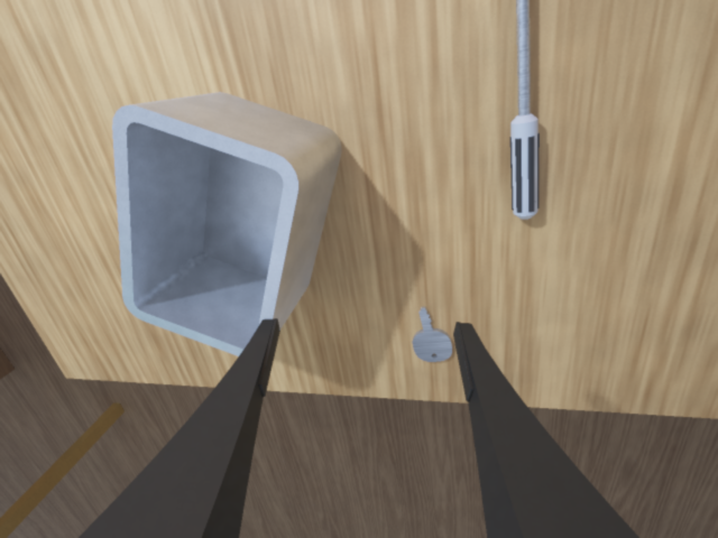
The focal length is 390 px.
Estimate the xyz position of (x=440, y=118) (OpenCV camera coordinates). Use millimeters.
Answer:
(44, -82, 210)

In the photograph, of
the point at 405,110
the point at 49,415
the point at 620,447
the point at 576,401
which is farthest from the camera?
the point at 49,415

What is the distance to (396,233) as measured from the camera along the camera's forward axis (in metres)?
0.247

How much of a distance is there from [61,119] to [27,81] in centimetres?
2.8

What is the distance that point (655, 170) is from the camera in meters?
0.200

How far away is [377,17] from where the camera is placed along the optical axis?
0.194 meters

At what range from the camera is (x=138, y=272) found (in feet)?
0.705

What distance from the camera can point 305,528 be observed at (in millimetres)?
1735

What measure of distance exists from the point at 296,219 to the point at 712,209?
21.5 cm

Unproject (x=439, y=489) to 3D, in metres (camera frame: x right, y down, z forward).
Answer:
(0.291, 0.801, 1.409)

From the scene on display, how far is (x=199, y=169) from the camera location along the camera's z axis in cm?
23.9

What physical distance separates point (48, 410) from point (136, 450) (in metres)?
0.428

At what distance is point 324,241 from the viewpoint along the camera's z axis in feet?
0.854

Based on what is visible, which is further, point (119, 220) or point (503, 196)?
point (503, 196)

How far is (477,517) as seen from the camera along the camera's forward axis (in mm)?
1438

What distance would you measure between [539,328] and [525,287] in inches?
1.32

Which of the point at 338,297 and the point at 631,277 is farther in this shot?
the point at 338,297
